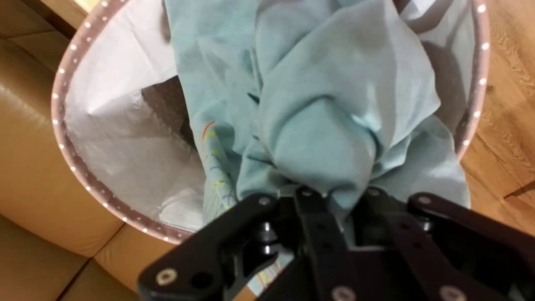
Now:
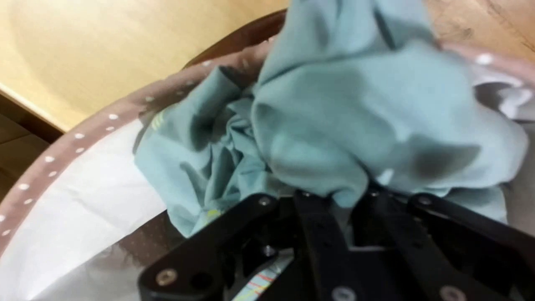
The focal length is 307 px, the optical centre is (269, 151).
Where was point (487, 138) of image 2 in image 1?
out of view
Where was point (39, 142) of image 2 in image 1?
[64, 41]
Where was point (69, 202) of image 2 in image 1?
[128, 32]
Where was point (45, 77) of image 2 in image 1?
out of view
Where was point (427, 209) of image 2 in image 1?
on the gripper
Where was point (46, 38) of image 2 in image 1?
out of view
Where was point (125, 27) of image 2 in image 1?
out of view
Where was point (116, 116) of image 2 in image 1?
out of view
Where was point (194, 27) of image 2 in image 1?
out of view
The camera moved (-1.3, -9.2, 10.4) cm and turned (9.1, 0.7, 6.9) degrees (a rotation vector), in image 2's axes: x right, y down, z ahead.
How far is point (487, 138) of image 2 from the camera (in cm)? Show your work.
In image 1: out of view, so can't triangulate
Estimated depth: about 12.6 cm
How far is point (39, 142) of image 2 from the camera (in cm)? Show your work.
In image 1: (64, 41)
Lens distortion: small
Without the rotation = (64, 41) rotated by (-9.1, -0.7, -6.9) degrees = (58, 117)
Parallax in y = 117 - 142 = -25 px
Pixels from centre = 117 - 151 = -34 px
Depth = (focal length * move down - pixels from centre * move ahead) / parallax = (307 * (-9.2) - (-34) * 10.4) / (-25) = (-2824.4 - (-353.6)) / (-25) = -2470.8 / (-25) = 98.8 cm
